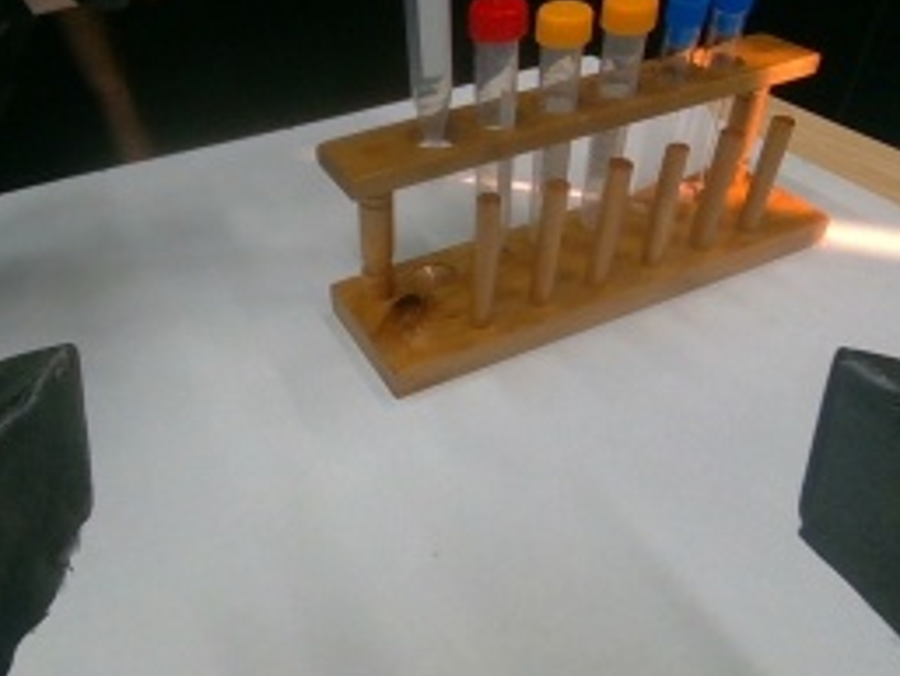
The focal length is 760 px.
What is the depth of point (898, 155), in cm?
48.3
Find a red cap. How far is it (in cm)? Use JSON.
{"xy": [499, 8], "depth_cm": 27.5}
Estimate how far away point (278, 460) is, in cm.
28.6
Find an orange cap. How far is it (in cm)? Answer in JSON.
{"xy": [565, 15], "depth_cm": 28.8}
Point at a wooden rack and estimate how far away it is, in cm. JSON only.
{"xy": [457, 309], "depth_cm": 32.7}
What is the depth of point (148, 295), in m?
0.371
